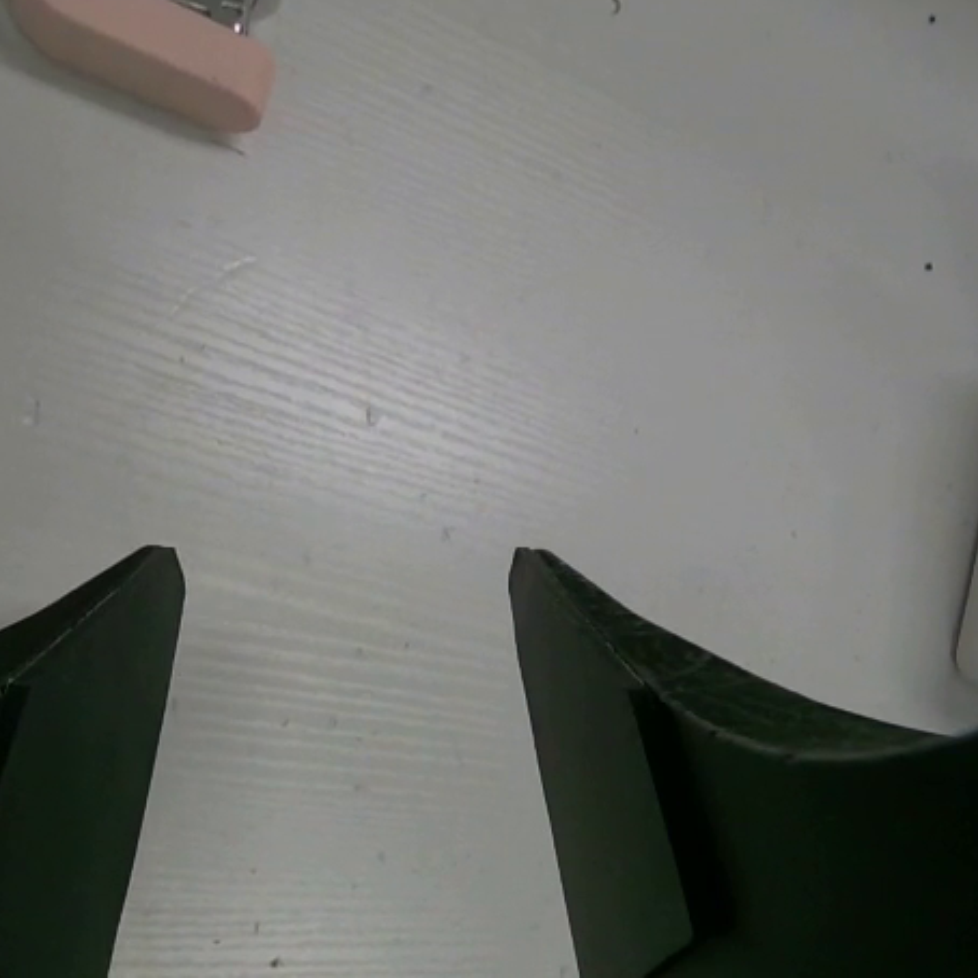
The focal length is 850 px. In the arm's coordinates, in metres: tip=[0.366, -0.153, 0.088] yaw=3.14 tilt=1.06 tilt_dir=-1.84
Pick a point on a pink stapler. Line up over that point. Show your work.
Pink stapler: pixel (151, 20)
Going straight down, the gripper lands at: (228, 567)
Error right in the image ≈ -0.027 m
Error up in the image ≈ 0.127 m
Image right, in the arm's axes = (cos(yaw), sin(yaw)) = (cos(3.14), sin(3.14)) = (-1.000, 0.002)
Image up, in the arm's axes = (-sin(yaw), cos(yaw)) = (-0.002, -1.000)
Move = error right × image right + error up × image up = -0.027 × (-1.000, 0.002) + 0.127 × (-0.002, -1.000) = (0.027, -0.127) m
Goal = tip + move = (0.366, -0.153) + (0.027, -0.127) = (0.393, -0.280) m
Distance to move = √(0.027² + (-0.127)²) = 0.130 m
Lined up before moving (within 0.02 m)? 0.130 ≥ 0.02, so no
